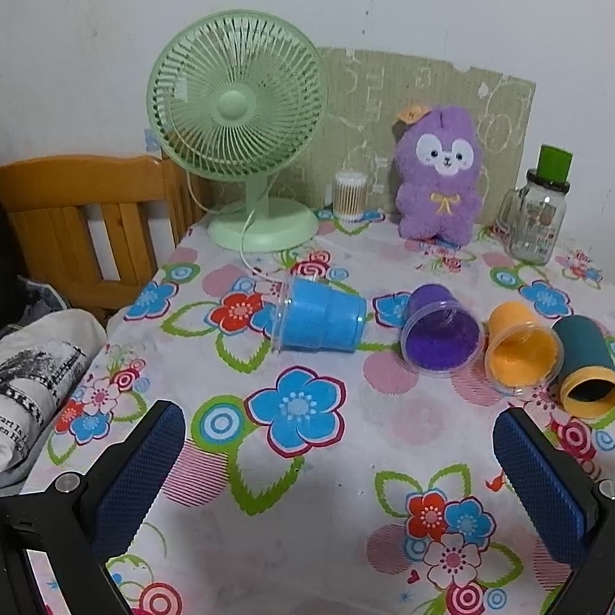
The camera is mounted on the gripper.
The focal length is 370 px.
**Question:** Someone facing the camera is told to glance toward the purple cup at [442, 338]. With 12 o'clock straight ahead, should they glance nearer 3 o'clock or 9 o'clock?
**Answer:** 9 o'clock.

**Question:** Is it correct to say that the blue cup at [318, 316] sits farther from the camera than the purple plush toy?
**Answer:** No.

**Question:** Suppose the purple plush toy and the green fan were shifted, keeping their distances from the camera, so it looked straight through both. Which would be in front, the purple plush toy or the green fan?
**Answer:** The green fan.

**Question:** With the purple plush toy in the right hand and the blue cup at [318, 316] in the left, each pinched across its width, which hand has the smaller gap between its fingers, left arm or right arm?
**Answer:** Left arm.

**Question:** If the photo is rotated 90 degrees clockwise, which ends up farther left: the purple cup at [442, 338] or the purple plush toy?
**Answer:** The purple cup.

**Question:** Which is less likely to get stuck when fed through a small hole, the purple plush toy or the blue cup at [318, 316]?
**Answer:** The blue cup.

